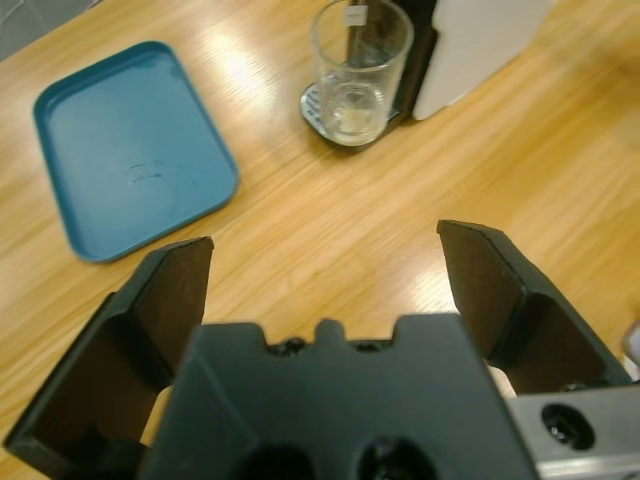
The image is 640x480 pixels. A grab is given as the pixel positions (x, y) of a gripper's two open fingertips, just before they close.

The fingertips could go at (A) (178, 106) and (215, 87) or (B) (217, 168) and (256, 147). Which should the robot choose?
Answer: A

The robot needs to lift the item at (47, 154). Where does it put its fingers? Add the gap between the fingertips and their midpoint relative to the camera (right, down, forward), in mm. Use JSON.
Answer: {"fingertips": [[191, 115], [215, 104]], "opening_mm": 28, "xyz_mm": [-133, -162, 322]}

